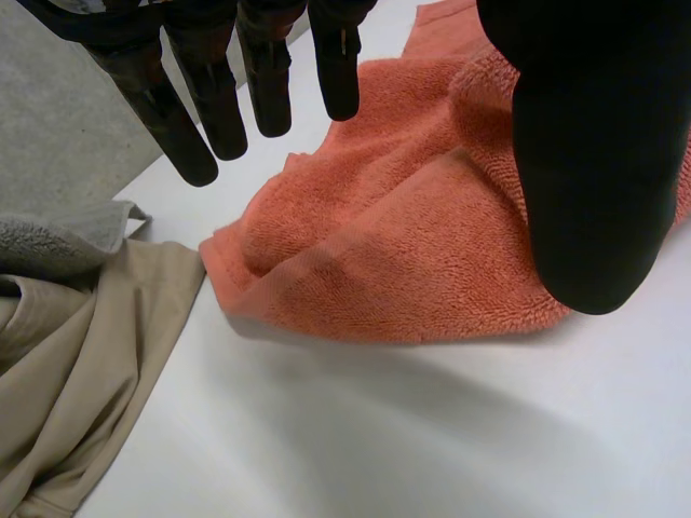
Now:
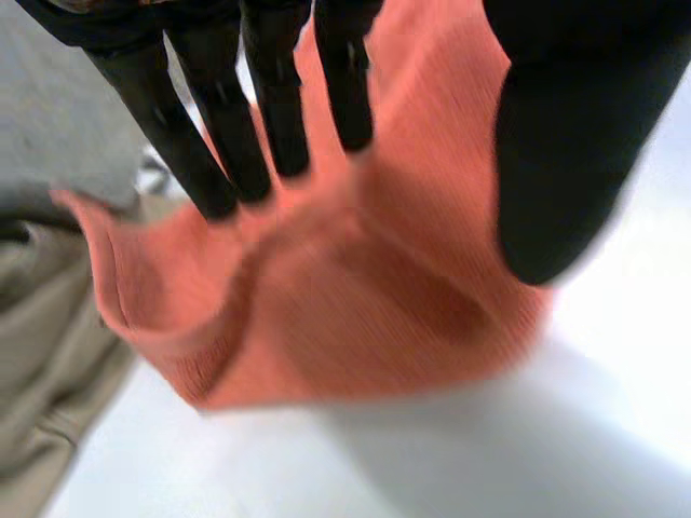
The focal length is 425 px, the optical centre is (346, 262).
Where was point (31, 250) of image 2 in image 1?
[22, 305]
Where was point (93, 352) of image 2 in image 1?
[84, 418]
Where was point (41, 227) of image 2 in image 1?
[31, 278]
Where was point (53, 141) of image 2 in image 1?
[16, 186]
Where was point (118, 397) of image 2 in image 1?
[113, 470]
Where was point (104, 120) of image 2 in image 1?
[73, 165]
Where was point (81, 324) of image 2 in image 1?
[71, 386]
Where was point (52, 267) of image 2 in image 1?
[42, 323]
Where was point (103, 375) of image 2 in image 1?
[93, 444]
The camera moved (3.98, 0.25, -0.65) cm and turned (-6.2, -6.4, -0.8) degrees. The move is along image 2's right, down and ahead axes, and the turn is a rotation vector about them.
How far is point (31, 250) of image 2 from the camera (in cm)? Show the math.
Match in image 1: (22, 305)
Lens distortion: small
Corrected for the turn = (22, 305) rotated by (6.2, 6.4, 0.8) degrees = (92, 254)
Shift in x = 92 - 31 = 61 px
Pixels from centre = 92 - 346 = -254 px
Depth = (focal length * move right - pixels from centre * move ahead) / shift = (425 * 3.98 - (-254) * (-0.65)) / 61 = (1691.5 - 165.1) / 61 = 1526.4 / 61 = 25.0 cm
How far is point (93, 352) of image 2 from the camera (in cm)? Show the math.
Match in image 1: (84, 418)
Lens distortion: small
Corrected for the turn = (84, 418) rotated by (6.2, 6.4, 0.8) degrees = (151, 357)
Shift in x = 151 - 93 = 58 px
Pixels from centre = 151 - 346 = -195 px
Depth = (focal length * move right - pixels from centre * move ahead) / shift = (425 * 3.98 - (-195) * (-0.65)) / 58 = (1691.5 - 126.75) / 58 = 1564.75 / 58 = 27.0 cm
